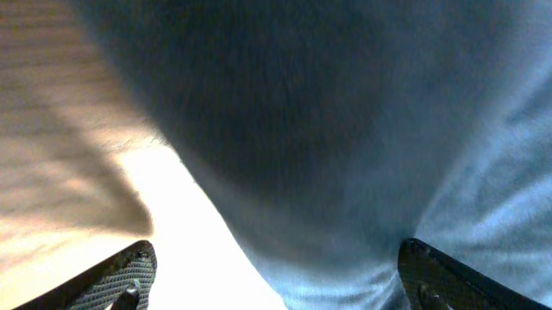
(1) Which is the closer of the two, point x=236, y=26 or point x=214, y=207?
1. point x=214, y=207
2. point x=236, y=26
Solution: 2
(2) camera to point x=529, y=161 distance pls
1. 11.9 cm
2. 7.3 cm
Solution: 1
(3) Would you say point x=433, y=294 or point x=341, y=196 is farther from the camera?
1. point x=433, y=294
2. point x=341, y=196
Solution: 2
(4) Which one's nearer, point x=527, y=243 or point x=51, y=92?
1. point x=527, y=243
2. point x=51, y=92
Solution: 2
(5) How much distance lies between point x=527, y=243 and point x=214, y=207, point to point?
1. 14.9 cm
2. 9.2 cm
Solution: 1
(6) How far apart are point x=341, y=196 and point x=51, y=92 in real space, point to point?
1. 5.3 cm
2. 31.4 cm
3. 17.3 cm
4. 9.6 cm
Solution: 4
